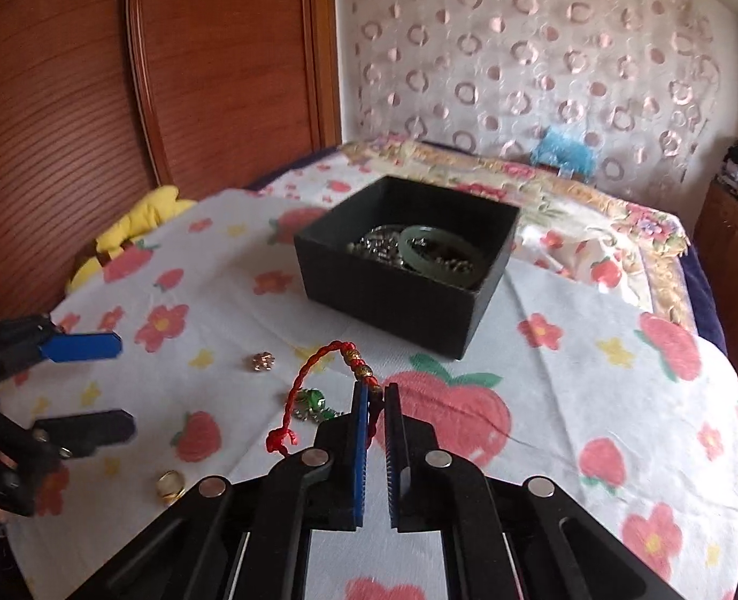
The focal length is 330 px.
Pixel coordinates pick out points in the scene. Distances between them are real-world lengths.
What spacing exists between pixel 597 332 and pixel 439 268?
0.448ft

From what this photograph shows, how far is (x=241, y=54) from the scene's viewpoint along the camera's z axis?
30.59 inches

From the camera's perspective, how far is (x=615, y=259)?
1.839 feet

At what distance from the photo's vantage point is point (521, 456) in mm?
150

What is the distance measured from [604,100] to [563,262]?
1.396 m

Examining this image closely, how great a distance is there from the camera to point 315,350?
8.43 inches

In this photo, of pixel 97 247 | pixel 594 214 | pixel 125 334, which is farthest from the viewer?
pixel 594 214

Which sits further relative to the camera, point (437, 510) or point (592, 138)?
point (592, 138)

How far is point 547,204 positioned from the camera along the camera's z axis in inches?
37.79

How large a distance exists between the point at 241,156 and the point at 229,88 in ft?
0.803

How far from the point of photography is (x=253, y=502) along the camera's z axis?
0.220ft

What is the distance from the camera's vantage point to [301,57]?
0.989 m

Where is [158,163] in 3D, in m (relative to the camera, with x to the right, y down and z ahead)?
(-0.575, -0.377, 0.708)

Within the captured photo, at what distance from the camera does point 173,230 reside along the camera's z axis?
0.364 m

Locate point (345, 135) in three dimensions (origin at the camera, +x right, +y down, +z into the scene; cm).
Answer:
(-17.8, -120.5, 220.2)

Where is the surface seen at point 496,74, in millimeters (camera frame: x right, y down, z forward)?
(713, -1298, 1458)

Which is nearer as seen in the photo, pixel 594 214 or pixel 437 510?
pixel 437 510

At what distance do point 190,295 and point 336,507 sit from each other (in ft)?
0.838

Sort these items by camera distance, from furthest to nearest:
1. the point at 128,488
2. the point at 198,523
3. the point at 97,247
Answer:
1. the point at 97,247
2. the point at 128,488
3. the point at 198,523

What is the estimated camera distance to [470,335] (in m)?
0.196

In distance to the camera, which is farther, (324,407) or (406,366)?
(406,366)

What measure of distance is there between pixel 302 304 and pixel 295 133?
3.741 ft

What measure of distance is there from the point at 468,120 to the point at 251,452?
6.808 ft
